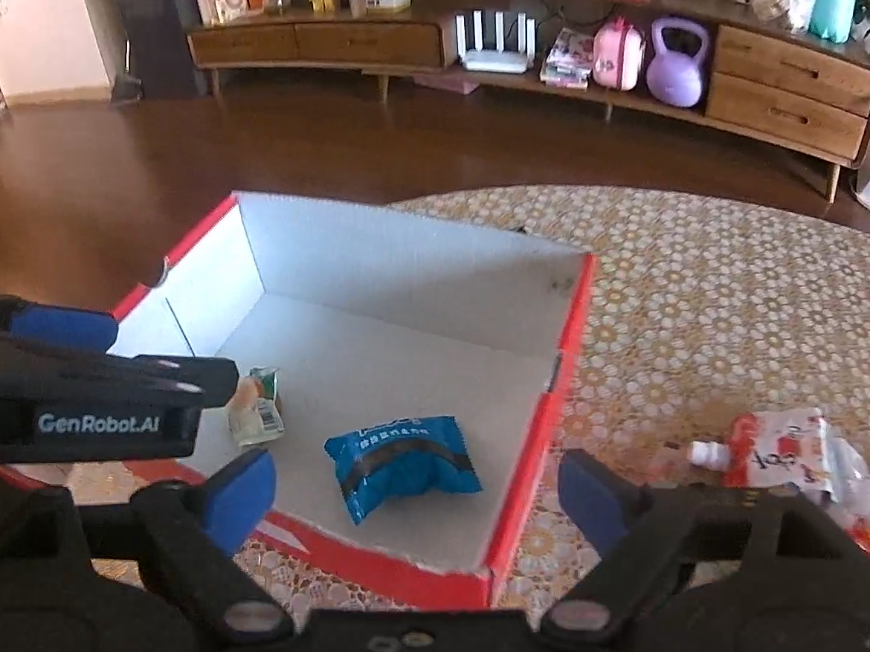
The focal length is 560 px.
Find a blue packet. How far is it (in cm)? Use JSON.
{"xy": [402, 465], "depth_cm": 31.3}
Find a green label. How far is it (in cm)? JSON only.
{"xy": [257, 410], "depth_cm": 35.2}
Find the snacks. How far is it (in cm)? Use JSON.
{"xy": [826, 476], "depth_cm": 26.9}
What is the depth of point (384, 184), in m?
1.528
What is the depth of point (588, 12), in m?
1.556
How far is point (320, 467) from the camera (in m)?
0.358
